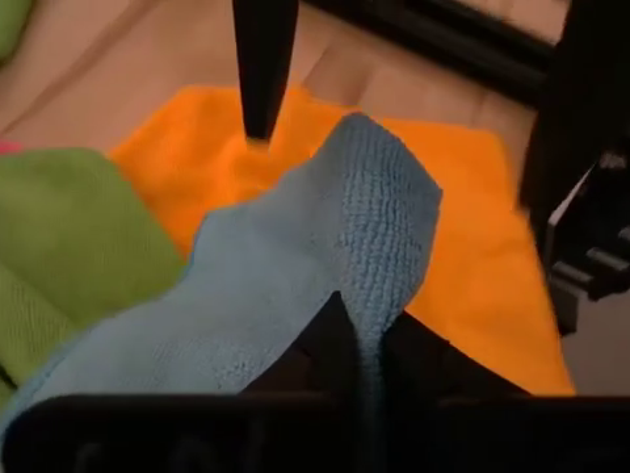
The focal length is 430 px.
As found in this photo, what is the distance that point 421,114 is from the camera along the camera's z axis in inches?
13.18

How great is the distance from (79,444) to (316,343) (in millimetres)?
44

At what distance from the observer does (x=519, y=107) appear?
1.190 ft

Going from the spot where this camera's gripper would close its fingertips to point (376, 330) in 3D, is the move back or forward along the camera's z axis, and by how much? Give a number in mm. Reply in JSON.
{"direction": "back", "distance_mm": 26}

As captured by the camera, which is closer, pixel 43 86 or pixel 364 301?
pixel 364 301

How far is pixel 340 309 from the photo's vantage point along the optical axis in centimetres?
9.1

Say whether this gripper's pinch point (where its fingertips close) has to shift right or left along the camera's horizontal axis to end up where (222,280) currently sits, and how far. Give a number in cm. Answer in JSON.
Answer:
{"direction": "left", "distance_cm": 4.7}

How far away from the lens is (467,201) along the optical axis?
0.949 feet

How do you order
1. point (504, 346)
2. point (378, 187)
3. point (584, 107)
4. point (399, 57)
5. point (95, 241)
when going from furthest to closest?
point (399, 57)
point (504, 346)
point (95, 241)
point (378, 187)
point (584, 107)

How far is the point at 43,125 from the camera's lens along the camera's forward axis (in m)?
0.266

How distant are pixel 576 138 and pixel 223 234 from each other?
0.136 metres

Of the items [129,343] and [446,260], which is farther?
[446,260]

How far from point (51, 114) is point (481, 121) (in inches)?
12.30

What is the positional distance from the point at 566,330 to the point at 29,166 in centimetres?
33.5

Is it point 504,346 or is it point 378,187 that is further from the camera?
point 504,346

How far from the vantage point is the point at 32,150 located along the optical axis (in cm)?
23.4

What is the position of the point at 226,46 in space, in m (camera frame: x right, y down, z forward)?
(-0.068, -0.146, 0.327)

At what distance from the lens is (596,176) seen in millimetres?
402

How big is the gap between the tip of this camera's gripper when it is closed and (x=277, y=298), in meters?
0.030

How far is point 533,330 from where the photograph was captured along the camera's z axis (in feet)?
0.831

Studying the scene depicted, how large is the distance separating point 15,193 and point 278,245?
0.168m

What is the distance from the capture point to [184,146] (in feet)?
0.866

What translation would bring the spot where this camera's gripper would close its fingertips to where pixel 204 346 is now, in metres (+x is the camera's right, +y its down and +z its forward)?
(-0.047, 0.015, 0.026)

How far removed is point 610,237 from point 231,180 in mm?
395

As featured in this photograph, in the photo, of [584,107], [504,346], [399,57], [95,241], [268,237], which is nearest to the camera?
[584,107]

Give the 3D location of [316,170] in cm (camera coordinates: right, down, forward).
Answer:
(0.1, -1.9, 12.5)

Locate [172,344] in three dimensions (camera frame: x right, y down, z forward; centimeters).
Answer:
(-4.8, 3.6, 14.3)
